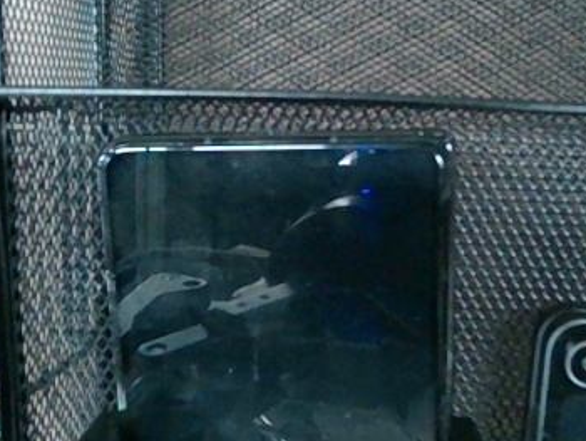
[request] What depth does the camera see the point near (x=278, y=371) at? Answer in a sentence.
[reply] The point near (x=278, y=371) sits 160 mm from the camera.
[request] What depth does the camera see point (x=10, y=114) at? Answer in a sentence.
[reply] Point (x=10, y=114) sits 156 mm from the camera.
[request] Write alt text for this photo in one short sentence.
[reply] A shiny dark device with rounded corners stands against black mesh, with the corner of another device at the lower right.
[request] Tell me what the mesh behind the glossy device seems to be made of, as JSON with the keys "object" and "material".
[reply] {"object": "mesh", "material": "metal"}
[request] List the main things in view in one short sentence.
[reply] A dark, glossy phone-like device, part of another device with a round lens-like ring at the right edge, and black mesh panels with a rim.
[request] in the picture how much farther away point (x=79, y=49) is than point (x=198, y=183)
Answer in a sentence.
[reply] The additional distance from the camera to point (x=79, y=49), beyond point (x=198, y=183), is 60 mm.
